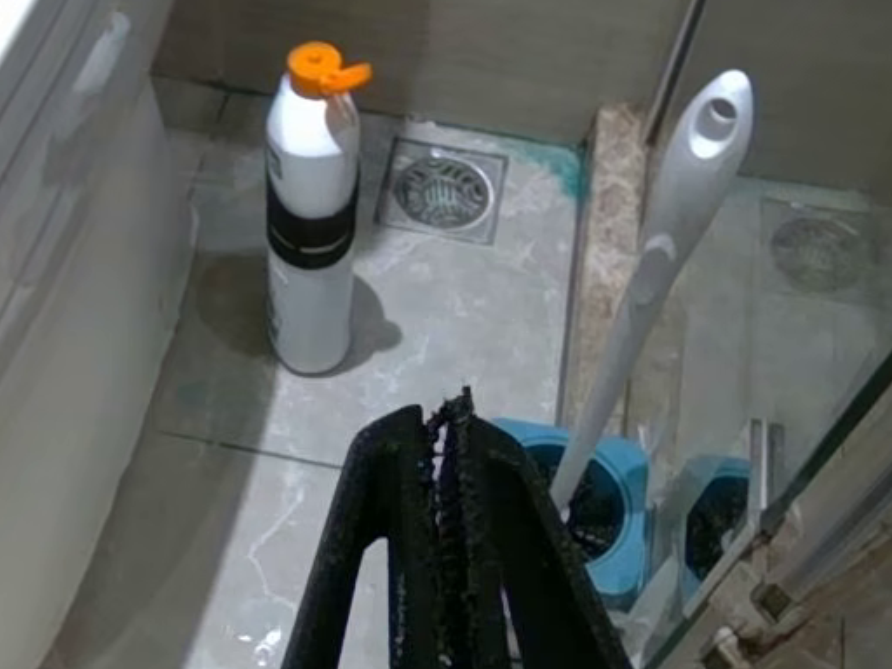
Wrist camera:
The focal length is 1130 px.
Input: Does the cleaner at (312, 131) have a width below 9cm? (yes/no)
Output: yes
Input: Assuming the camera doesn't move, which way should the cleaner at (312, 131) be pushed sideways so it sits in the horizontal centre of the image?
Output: right
